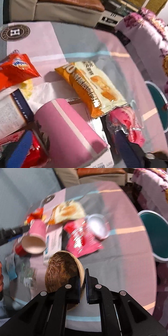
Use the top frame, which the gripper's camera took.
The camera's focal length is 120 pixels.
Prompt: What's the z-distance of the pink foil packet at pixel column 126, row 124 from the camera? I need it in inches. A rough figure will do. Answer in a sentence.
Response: The camera is 8 in from the pink foil packet at pixel column 126, row 124.

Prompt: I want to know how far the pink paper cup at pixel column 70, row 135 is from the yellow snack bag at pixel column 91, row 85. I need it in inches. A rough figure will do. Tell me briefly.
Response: Looks like 4 in.

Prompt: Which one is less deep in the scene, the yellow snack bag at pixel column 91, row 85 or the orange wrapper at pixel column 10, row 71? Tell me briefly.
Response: Closer: the orange wrapper

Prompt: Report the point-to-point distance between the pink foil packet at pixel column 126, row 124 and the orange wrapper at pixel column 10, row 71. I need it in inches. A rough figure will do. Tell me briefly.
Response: 8 in

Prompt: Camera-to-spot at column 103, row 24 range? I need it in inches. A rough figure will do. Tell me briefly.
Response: About 57 in.

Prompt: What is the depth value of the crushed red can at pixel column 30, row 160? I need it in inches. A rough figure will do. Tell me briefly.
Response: That's 4 in.

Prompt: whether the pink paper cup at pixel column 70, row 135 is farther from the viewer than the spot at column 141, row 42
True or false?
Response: False

